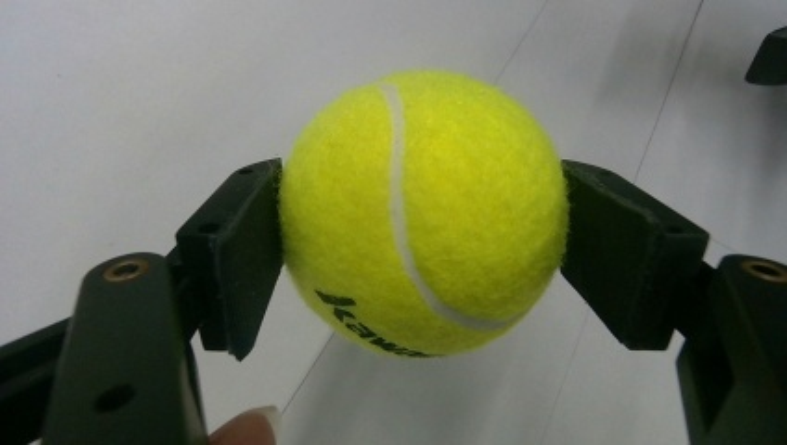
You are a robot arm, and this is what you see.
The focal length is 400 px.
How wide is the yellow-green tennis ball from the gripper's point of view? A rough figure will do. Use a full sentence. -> The width of the yellow-green tennis ball is 7 centimeters.
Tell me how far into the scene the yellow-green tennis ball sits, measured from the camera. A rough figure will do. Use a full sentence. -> The yellow-green tennis ball is at a depth of 8 centimeters.
